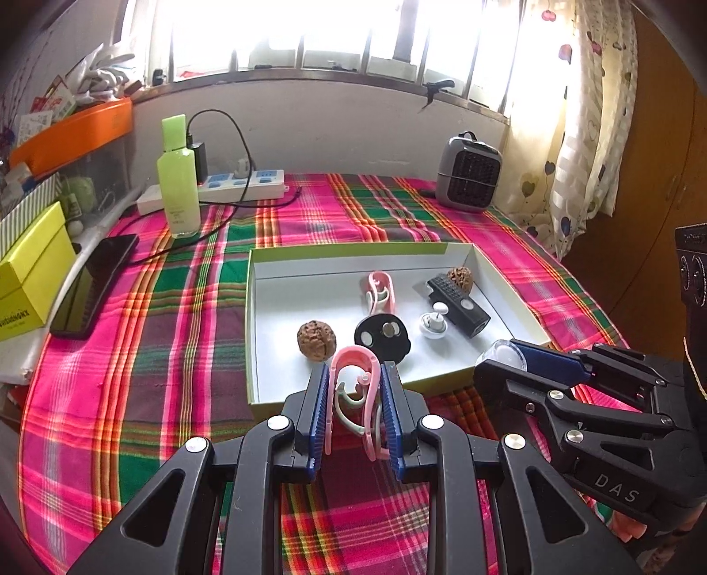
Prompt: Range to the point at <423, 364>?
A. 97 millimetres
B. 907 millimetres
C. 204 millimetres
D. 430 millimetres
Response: C.

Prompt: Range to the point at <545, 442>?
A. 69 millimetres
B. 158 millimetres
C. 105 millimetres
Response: B.

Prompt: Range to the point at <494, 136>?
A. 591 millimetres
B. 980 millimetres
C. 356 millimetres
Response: A.

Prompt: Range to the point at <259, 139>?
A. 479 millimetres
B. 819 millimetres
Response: A.

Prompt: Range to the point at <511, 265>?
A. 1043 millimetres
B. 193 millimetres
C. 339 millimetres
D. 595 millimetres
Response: C.

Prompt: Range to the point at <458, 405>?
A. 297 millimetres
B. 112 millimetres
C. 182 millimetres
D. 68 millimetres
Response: C.

